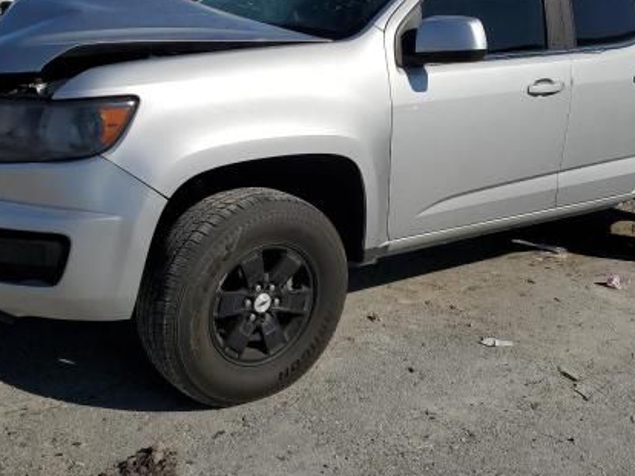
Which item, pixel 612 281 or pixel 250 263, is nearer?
pixel 250 263

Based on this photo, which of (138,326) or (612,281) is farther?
(612,281)

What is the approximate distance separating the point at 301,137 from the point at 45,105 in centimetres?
90

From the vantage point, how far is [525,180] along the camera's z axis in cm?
387

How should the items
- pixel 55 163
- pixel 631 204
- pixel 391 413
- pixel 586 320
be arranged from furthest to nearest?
pixel 631 204, pixel 586 320, pixel 391 413, pixel 55 163

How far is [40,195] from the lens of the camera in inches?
103

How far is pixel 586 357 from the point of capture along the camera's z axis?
12.0 ft

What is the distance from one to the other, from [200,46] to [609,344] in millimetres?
2402

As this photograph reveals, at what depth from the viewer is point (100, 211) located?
2.60m

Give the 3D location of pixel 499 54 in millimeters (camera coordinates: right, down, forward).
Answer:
(866, -873, 3685)

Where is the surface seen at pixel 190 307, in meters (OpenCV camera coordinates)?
(-0.44, 0.24, 2.79)

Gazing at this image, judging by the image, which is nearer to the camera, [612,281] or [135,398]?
[135,398]

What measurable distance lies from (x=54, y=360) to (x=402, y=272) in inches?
81.0

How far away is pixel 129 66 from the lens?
2649 mm

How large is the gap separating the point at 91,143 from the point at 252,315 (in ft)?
2.91

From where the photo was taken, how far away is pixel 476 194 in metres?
3.67

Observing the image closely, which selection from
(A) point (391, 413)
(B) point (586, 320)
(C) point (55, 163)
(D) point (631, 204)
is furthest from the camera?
(D) point (631, 204)

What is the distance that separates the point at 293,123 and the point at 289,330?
82 cm

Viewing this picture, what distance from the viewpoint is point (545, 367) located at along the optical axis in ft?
11.6

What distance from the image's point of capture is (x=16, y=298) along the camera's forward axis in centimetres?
273

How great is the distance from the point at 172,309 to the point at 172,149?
548mm

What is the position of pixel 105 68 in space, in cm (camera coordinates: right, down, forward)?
(-70, -56, 263)

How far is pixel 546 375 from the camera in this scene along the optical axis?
348 cm
